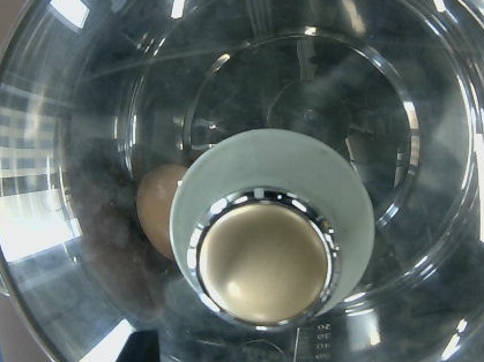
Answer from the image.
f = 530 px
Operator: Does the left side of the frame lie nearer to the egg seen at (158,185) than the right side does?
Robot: Yes
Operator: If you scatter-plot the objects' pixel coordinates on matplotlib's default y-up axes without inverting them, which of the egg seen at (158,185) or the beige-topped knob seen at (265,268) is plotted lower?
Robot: The egg
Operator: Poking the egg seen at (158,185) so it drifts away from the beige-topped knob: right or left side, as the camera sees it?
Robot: Right
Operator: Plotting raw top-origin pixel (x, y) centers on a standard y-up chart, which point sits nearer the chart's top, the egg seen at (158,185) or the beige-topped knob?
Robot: The beige-topped knob
